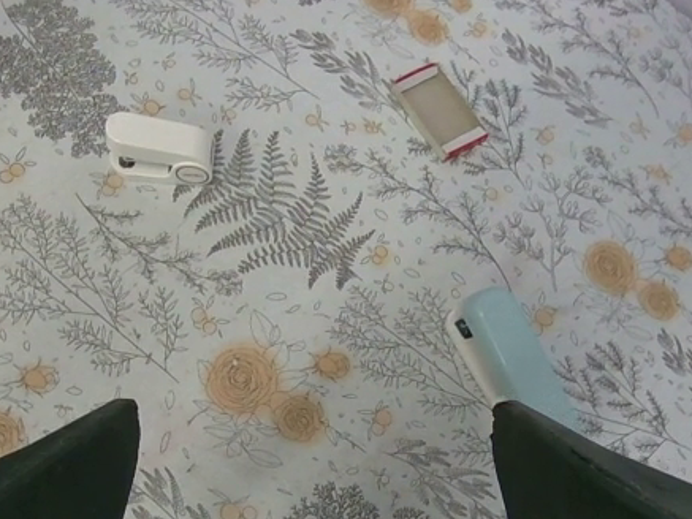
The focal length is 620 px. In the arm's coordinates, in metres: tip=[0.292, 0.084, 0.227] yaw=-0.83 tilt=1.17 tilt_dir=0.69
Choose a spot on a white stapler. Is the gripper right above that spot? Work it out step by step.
White stapler: at (162, 151)
Where the gripper would land: (269, 480)
Gap right in the picture ≈ -0.071 m
Gap up in the picture ≈ 0.189 m
Picture right, in the arm's axes = (cos(yaw), sin(yaw)) = (cos(-0.83), sin(-0.83)) = (0.675, -0.738)
Picture up, in the arm's axes = (-sin(yaw), cos(yaw)) = (0.738, 0.675)
Move = gap right × picture right + gap up × picture up = -0.071 × (0.675, -0.738) + 0.189 × (0.738, 0.675) = (0.092, 0.180) m
New position = tip + move = (0.292, 0.084) + (0.092, 0.180) = (0.384, 0.264) m
Length of the move = √(0.092² + 0.180²) = 0.202 m
Lined up (within 0.02 m)? 0.202 ≥ 0.02, so no
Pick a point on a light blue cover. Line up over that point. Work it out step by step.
Light blue cover: at (518, 367)
Where the gripper would land: (269, 480)
Gap right in the picture ≈ 0.137 m
Gap up in the picture ≈ 0.061 m
Picture right, in the arm's axes = (cos(yaw), sin(yaw)) = (cos(-0.83), sin(-0.83)) = (0.675, -0.738)
Picture up, in the arm's axes = (-sin(yaw), cos(yaw)) = (0.738, 0.675)
Move = gap right × picture right + gap up × picture up = 0.137 × (0.675, -0.738) + 0.061 × (0.738, 0.675) = (0.137, -0.060) m
New position = tip + move = (0.292, 0.084) + (0.137, -0.060) = (0.429, 0.024) m
Length of the move = √(0.137² + (-0.060)²) = 0.150 m
Already lined up (within 0.02 m)? 0.150 ≥ 0.02, so no
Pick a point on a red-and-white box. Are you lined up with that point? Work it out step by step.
Red-and-white box: at (436, 106)
Where the gripper would land: (269, 480)
Gap right in the picture ≈ 0.112 m
Gap up in the picture ≈ 0.261 m
Picture right, in the arm's axes = (cos(yaw), sin(yaw)) = (cos(-0.83), sin(-0.83)) = (0.675, -0.738)
Picture up, in the arm's axes = (-sin(yaw), cos(yaw)) = (0.738, 0.675)
Move = gap right × picture right + gap up × picture up = 0.112 × (0.675, -0.738) + 0.261 × (0.738, 0.675) = (0.268, 0.094) m
New position = tip + move = (0.292, 0.084) + (0.268, 0.094) = (0.560, 0.178) m
Length of the move = √(0.268² + 0.094²) = 0.284 m
Lined up (within 0.02 m)? 0.284 ≥ 0.02, so no
